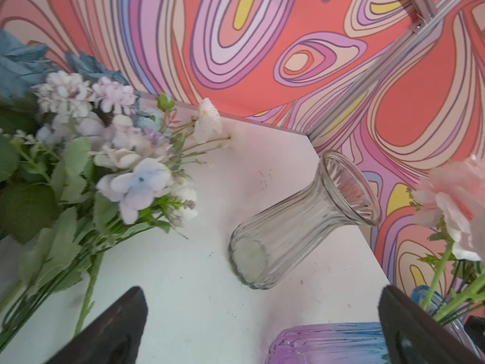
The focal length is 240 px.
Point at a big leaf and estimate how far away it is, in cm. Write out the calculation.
Location: (29, 204)
Opposite edges: (10, 184), (41, 228)
Size in pixels = sqrt((41 - 10)^2 + (228 - 184)^2) = 54 px
Physical size ≈ 4.0 cm
Depth = focal length * physical size / size in pixels = 240 * 4.0 / 54 = 17.8 cm
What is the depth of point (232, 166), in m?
0.51
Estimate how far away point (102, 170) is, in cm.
19.6
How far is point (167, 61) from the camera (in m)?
0.48
